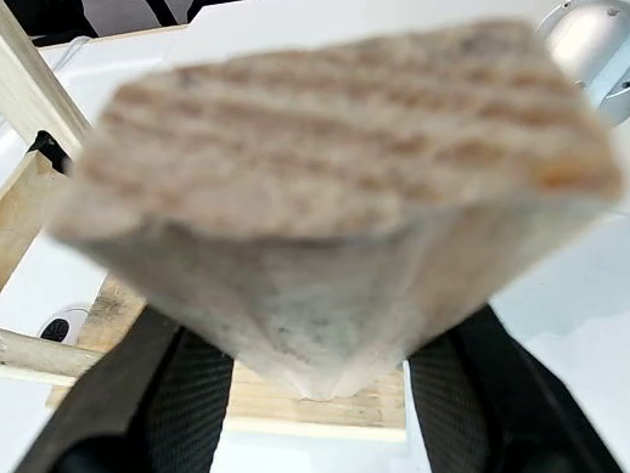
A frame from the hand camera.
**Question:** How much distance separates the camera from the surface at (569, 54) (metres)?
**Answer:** 0.191 m

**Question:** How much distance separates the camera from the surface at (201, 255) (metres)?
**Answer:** 0.050 m

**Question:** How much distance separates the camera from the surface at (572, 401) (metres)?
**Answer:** 0.056 m

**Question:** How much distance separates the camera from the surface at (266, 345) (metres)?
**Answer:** 0.068 m

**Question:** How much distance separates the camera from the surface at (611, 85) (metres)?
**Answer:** 0.188 m

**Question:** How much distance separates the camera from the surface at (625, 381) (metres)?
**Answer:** 0.203 m

